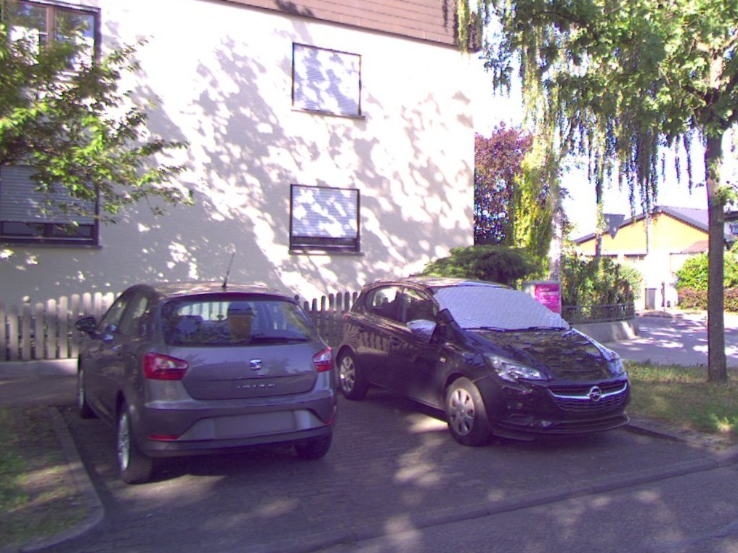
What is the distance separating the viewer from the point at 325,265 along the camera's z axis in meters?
14.7

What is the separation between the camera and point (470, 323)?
695 centimetres

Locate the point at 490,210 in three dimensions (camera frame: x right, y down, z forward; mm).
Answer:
(4264, -2242, 24729)

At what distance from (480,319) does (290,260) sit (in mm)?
7848

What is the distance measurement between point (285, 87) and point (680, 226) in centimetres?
2708

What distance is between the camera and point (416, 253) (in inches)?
622

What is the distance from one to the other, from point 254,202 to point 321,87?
109 inches

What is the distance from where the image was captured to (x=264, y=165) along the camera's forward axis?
46.2 feet

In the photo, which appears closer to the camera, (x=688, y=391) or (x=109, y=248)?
(x=688, y=391)

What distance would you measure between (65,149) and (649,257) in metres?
32.0

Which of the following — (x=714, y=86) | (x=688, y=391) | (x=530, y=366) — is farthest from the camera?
(x=714, y=86)

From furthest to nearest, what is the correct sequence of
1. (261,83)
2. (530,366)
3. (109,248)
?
(261,83) > (109,248) > (530,366)

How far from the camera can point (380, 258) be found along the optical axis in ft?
50.4

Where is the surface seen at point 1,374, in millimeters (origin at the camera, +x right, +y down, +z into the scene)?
(-4629, 1172, 9264)

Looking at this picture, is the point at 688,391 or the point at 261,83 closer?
the point at 688,391

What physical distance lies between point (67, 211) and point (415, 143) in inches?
284

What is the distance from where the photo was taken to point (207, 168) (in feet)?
44.6

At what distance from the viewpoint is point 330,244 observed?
14804 mm

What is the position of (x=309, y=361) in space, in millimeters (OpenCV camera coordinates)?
(-467, 645, 5722)

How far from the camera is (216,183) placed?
44.9 ft

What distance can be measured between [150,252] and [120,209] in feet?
2.92

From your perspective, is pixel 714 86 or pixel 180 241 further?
pixel 180 241

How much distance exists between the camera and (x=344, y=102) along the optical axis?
14.9m
